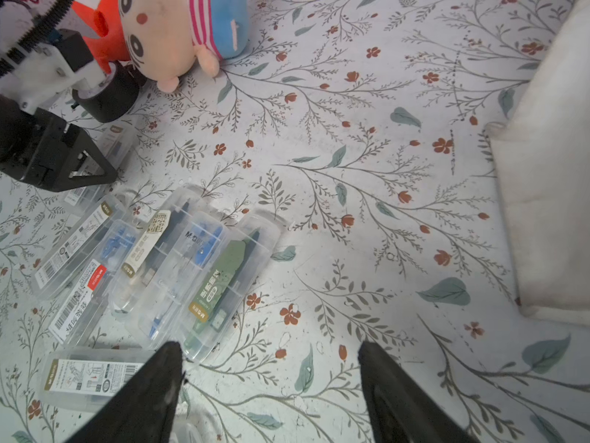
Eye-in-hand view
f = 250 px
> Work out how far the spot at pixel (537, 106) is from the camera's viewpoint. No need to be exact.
19 cm.
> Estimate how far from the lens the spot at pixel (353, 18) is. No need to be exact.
34 cm.
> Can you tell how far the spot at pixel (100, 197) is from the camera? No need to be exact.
31 cm.
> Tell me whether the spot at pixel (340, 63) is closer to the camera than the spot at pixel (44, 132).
Nope.
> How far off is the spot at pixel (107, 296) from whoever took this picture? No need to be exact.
25 cm.
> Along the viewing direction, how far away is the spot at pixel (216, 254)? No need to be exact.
24 cm.
